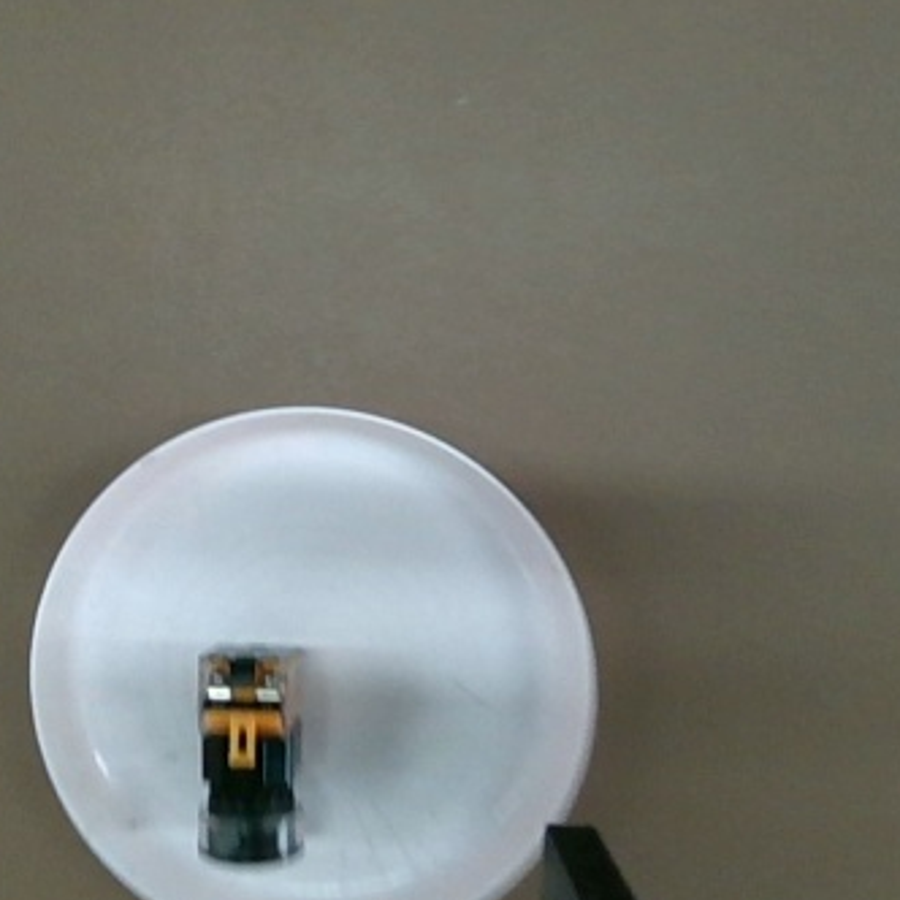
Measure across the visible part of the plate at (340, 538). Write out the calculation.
Physical size ≈ 18.8 cm
Edges: (31, 683), (595, 683)
Size in the image = 595 - 31 = 564 px
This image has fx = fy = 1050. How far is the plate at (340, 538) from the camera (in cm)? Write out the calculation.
Distance from the camera = focal length * physical size / size in the image = 1050 * 18.8 / 564 = 35.0 cm
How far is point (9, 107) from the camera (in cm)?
35.2
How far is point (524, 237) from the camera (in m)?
0.342
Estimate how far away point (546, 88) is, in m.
0.336
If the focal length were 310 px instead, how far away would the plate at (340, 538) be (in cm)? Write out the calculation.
Distance from the camera = focal length * physical size / size in the image = 310 * 18.8 / 564 = 10.3 cm
